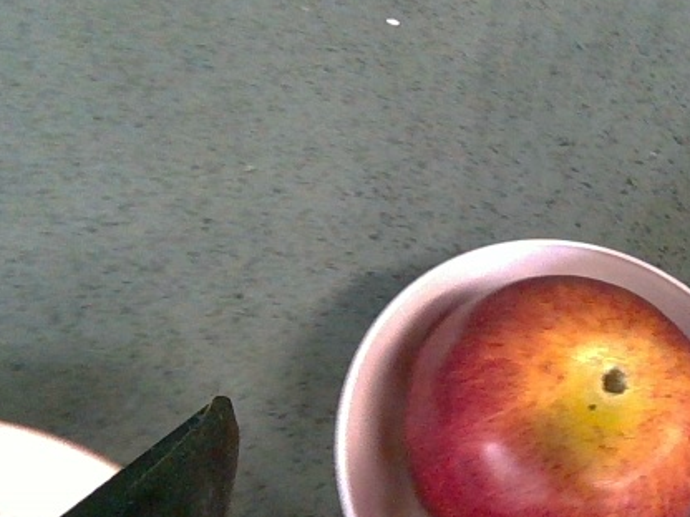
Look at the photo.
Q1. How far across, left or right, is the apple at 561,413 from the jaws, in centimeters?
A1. right by 1.9 centimeters

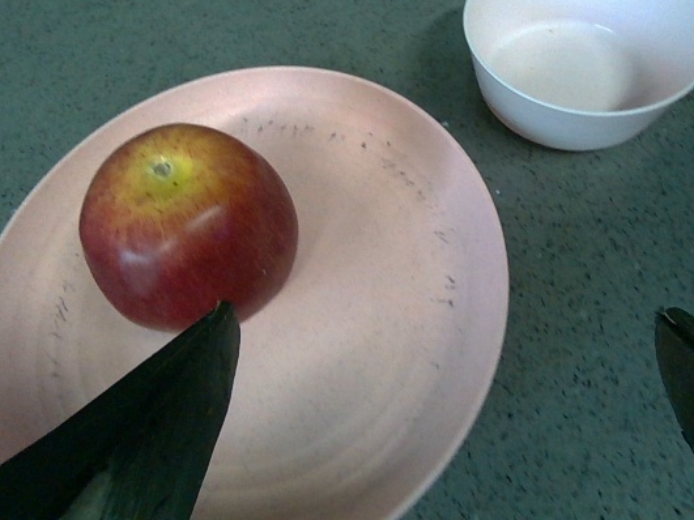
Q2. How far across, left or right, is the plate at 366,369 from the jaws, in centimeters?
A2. left by 2.1 centimeters

